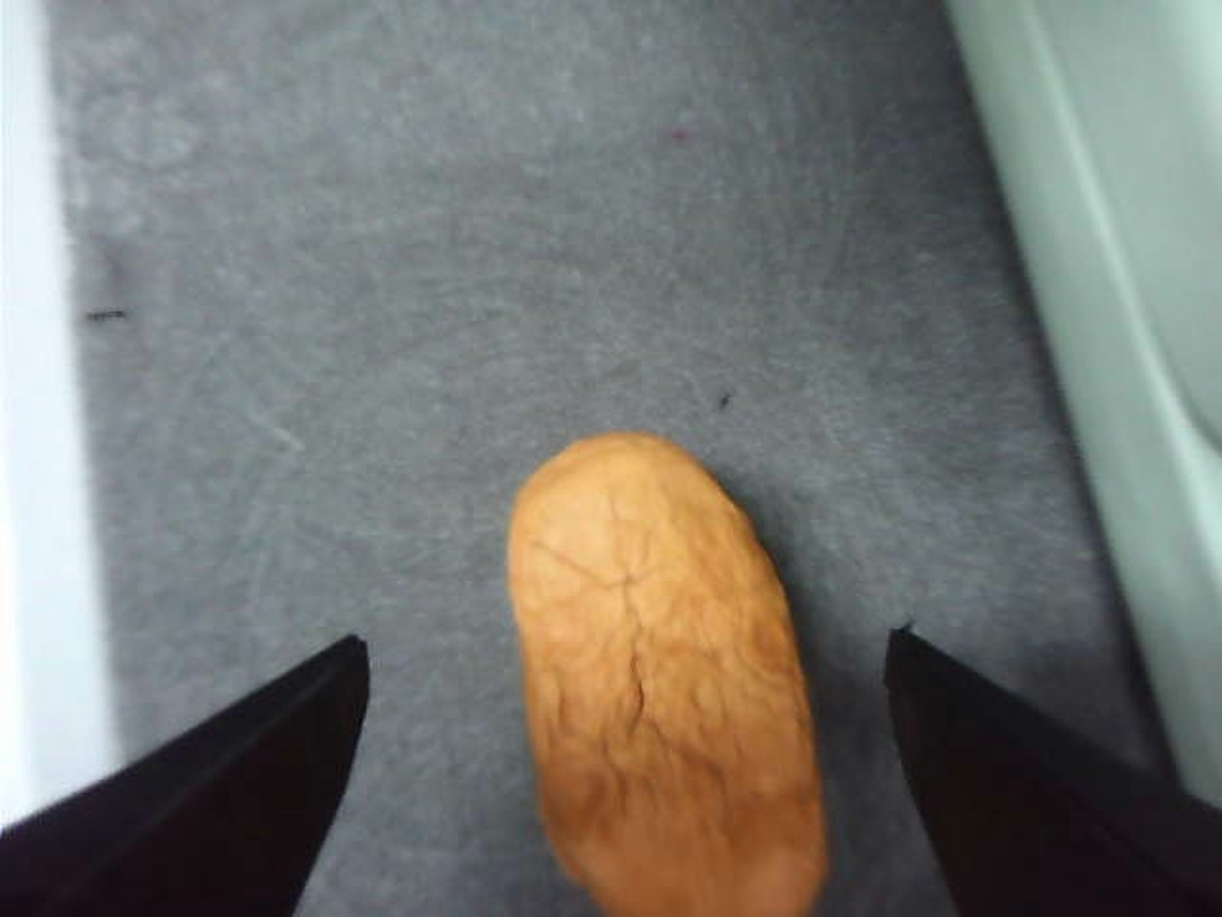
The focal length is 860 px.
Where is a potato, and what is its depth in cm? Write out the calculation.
Location: (669, 711)
Edges: (526, 698), (798, 661)
Span in the image = √((798 − 526)² + (698 − 661)²) = 275 px
True span ≈ 4.7 cm
Depth = focal length × true span ÷ span in the image = 860 × 4.7 ÷ 275 = 14.7 cm
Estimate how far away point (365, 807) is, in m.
0.17
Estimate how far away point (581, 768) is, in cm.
13.9
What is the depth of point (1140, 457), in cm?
15.1
